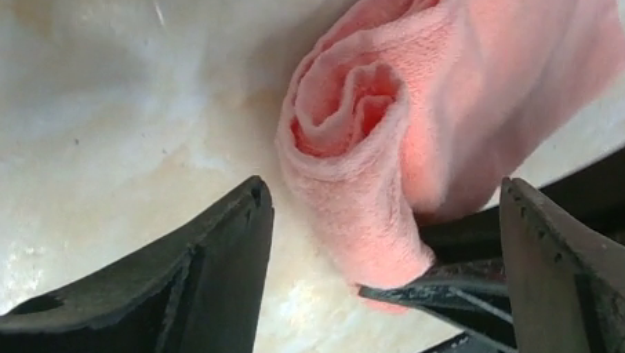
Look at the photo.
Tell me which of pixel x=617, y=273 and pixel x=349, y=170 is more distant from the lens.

Pixel x=349, y=170

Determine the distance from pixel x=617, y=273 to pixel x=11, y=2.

5.1in

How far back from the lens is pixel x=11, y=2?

5.2in

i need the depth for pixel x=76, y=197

6.7in

